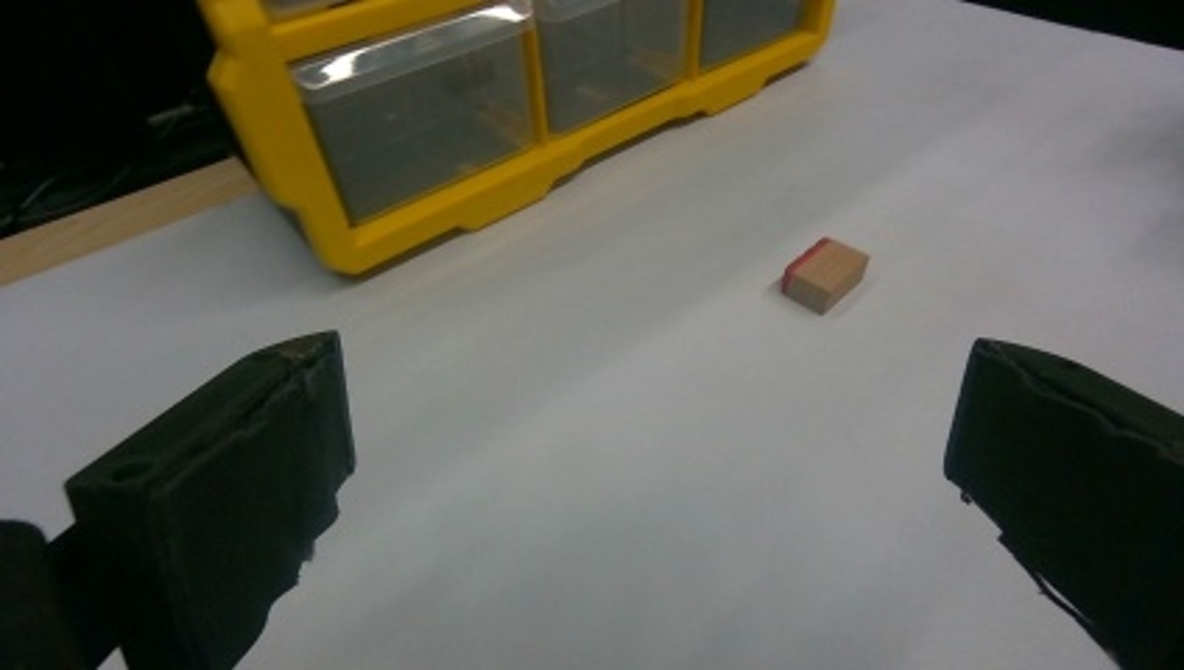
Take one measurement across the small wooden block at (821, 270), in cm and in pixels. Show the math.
True size ≈ 2.6 cm
Endpoints: (805, 253), (844, 293)
Size in pixels = √((844 − 805)² + (293 − 253)²) = 56 px
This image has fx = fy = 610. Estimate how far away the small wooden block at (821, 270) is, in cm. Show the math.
Depth = focal length × true size / size in pixels = 610 × 2.6 / 56 = 28.3 cm
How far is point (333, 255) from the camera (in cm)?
28.5
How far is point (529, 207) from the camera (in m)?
0.35
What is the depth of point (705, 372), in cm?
25.9
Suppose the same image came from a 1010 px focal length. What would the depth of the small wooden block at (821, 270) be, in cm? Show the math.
Depth = focal length × true size / size in pixels = 1010 × 2.6 / 56 = 46.9 cm
